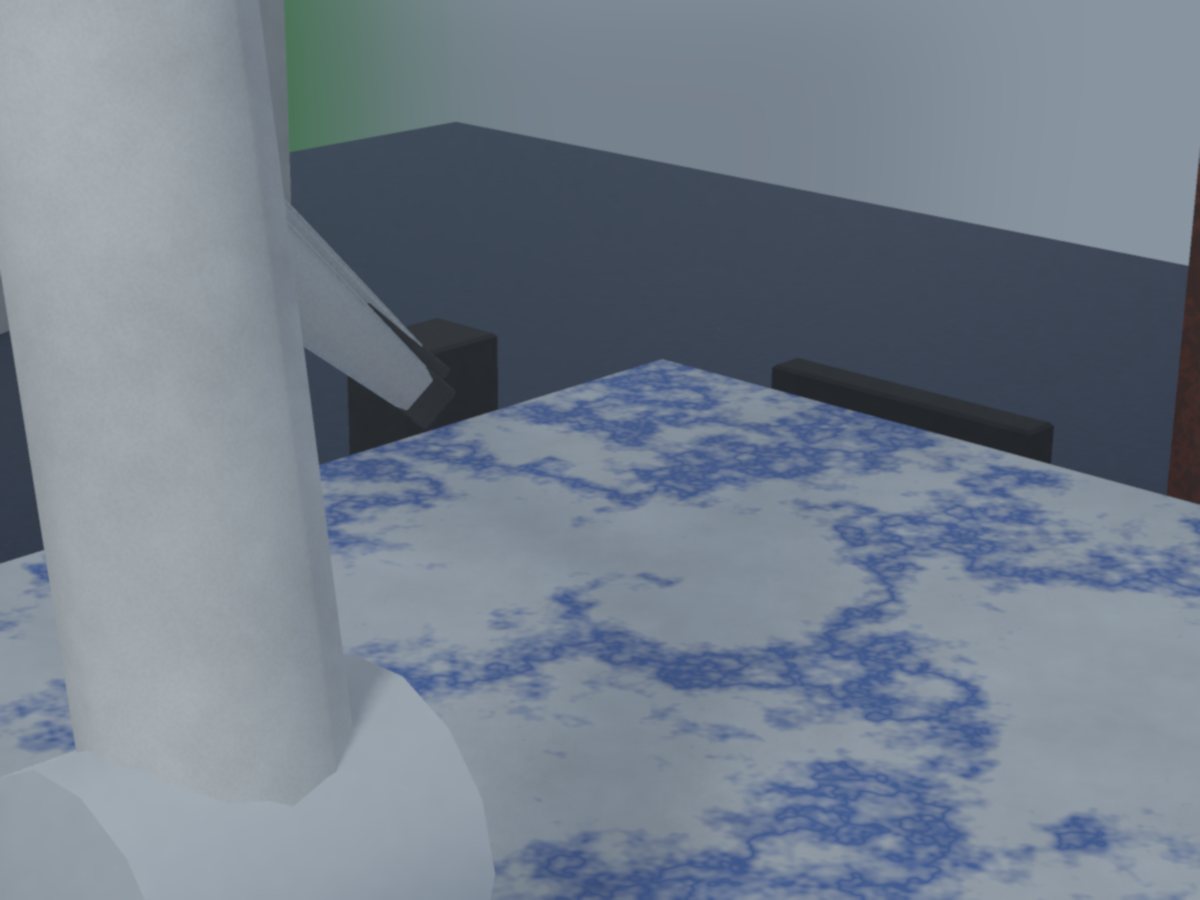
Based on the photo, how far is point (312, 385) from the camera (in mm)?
4186

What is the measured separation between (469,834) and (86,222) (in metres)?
0.172

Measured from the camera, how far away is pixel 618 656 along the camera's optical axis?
39.49 inches

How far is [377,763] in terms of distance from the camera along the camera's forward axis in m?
0.535

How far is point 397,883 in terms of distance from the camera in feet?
1.740

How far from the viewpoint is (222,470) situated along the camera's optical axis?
0.498 meters

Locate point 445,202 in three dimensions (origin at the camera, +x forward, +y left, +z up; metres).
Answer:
(5.620, 0.382, 0.612)

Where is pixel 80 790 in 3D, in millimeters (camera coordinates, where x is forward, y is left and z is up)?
(502, 115, -75)

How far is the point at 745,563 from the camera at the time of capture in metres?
1.108

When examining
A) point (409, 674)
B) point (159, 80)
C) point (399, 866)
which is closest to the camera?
point (159, 80)

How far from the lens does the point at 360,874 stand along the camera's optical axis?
0.523 meters

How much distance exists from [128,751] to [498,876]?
32.8cm

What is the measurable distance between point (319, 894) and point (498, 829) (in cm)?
34.2

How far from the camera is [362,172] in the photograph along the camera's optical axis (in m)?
5.942

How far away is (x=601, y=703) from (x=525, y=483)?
0.275m

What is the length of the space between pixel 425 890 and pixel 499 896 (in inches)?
10.87

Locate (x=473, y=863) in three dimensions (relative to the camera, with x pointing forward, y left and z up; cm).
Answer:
(54.6, 3.0, -9.9)

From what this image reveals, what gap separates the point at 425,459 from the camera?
124.9 cm

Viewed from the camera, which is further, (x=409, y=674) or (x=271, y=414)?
(x=409, y=674)

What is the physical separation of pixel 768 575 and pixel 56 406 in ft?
2.081

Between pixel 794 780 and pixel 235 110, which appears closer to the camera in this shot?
pixel 235 110

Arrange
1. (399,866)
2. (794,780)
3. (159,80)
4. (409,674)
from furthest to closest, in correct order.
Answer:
(409,674) → (794,780) → (399,866) → (159,80)

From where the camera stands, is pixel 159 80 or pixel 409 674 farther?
pixel 409 674
